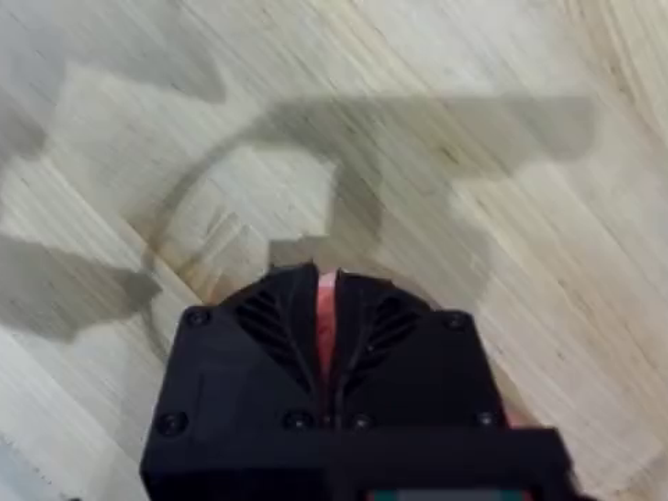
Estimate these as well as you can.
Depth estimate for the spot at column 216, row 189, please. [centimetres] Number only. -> 25.7
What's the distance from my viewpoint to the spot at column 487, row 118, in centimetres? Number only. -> 24.9
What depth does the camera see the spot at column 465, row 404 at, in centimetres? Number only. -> 13.5
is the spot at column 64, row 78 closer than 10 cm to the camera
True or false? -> false
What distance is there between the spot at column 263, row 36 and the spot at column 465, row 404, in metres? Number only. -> 0.192
